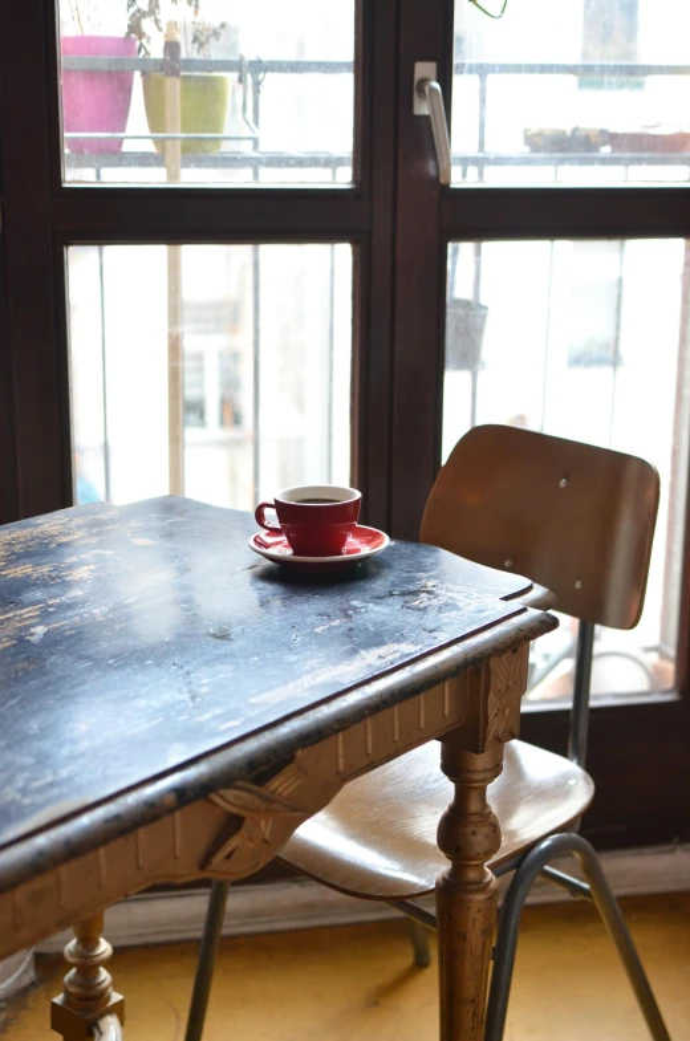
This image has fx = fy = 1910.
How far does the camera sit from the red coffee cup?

228 centimeters from the camera.

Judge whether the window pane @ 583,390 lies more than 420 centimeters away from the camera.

no

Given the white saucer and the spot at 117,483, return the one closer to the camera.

The nearer one is the white saucer.

